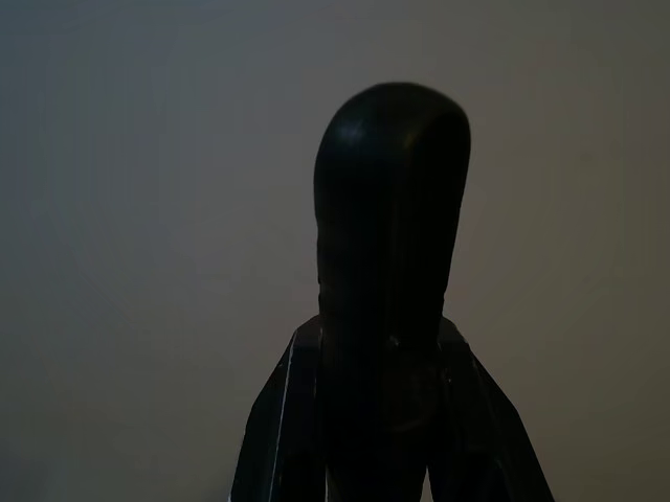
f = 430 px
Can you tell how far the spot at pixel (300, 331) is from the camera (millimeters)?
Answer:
85 millimeters.
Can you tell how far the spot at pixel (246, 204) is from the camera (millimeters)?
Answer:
411 millimeters.
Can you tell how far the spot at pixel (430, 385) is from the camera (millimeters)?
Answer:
71 millimeters.
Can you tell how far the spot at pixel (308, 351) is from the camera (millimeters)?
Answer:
78 millimeters.
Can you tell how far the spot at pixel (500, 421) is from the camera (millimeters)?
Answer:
66 millimeters.
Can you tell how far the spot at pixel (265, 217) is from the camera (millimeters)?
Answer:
412 millimeters.
